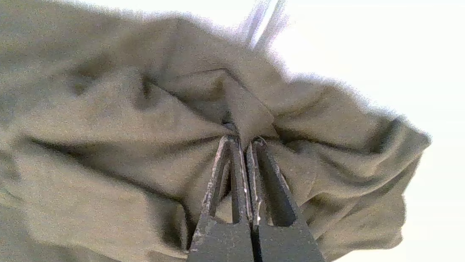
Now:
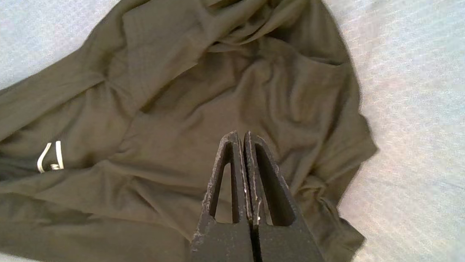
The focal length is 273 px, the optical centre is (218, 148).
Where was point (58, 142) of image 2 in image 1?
out of view
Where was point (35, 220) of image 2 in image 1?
out of view
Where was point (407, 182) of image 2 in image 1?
[418, 221]
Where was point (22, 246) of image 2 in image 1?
out of view
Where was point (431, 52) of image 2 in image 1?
out of view
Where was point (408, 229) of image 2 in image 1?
out of view
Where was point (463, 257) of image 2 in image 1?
out of view
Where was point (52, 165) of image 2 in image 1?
out of view
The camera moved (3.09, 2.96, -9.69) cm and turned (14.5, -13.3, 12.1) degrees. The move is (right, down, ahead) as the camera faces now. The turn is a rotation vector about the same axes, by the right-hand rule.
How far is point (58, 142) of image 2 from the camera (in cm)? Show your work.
In image 1: out of view, so can't triangulate
Depth ≈ 31.9 cm
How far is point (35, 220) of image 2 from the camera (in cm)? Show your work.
In image 1: out of view, so can't triangulate
Depth ≈ 33.1 cm
